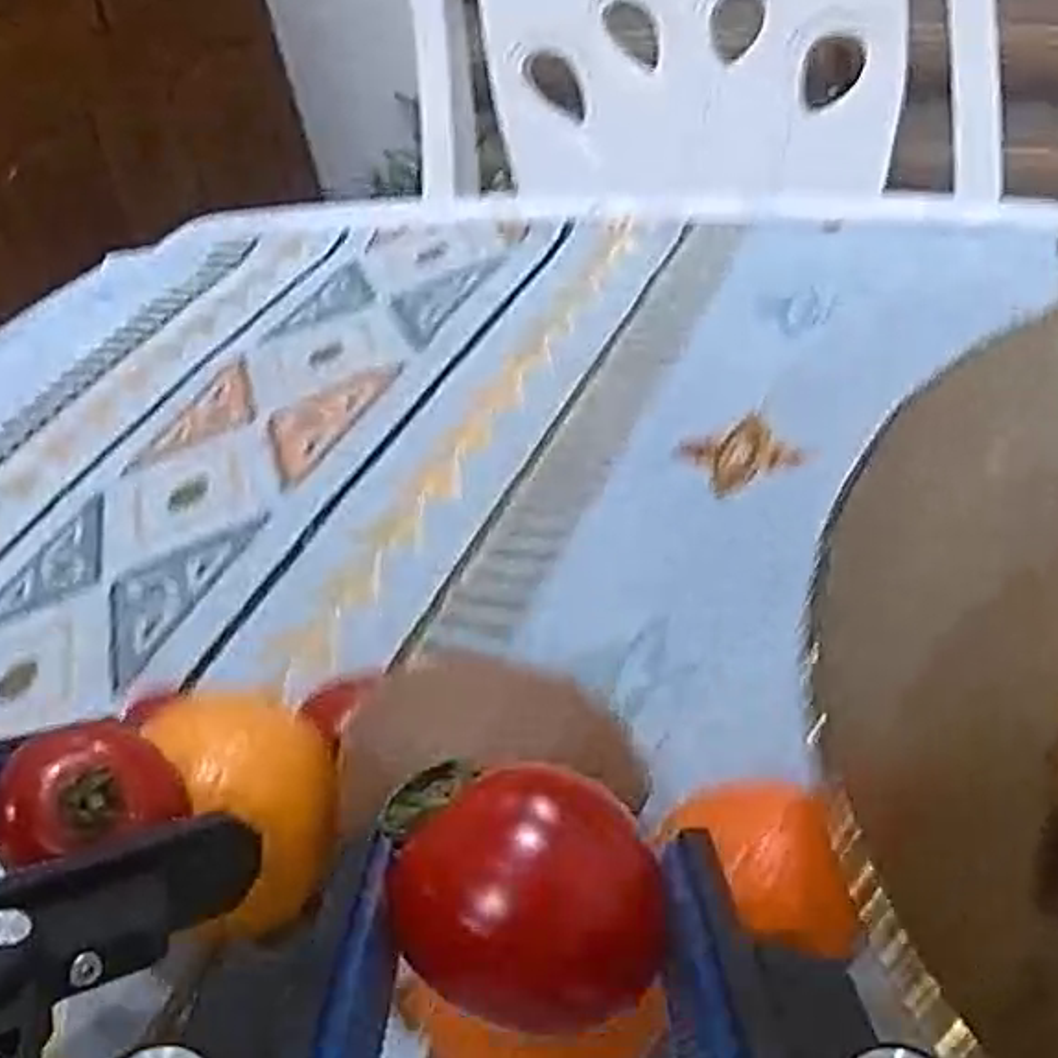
width across the red tomato at (522, 900) (m): 0.026
depth at the red tomato at (522, 900) (m): 0.108
viewer distance to the ribbed beige bowl (m): 0.221
real distance the red tomato at (522, 900) to the ribbed beige bowl at (953, 634) (m): 0.145
